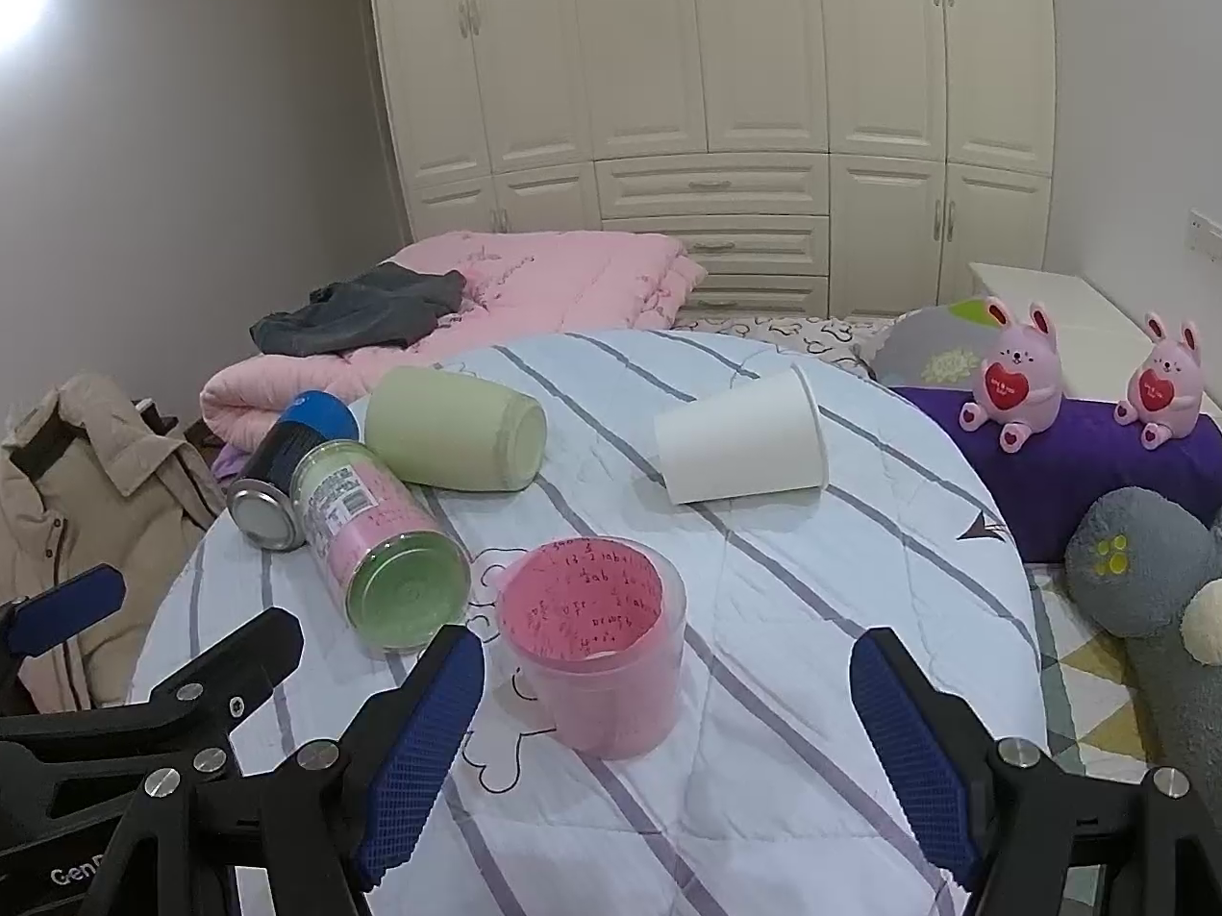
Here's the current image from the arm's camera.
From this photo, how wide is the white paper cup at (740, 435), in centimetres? 6.1 cm.
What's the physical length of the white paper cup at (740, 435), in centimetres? 8.8 cm.
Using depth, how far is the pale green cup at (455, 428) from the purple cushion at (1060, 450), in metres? 0.648 m.
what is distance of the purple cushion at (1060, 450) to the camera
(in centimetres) 59.1 cm.
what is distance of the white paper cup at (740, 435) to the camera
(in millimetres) 309 mm.
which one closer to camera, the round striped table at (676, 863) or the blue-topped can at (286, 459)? The round striped table.
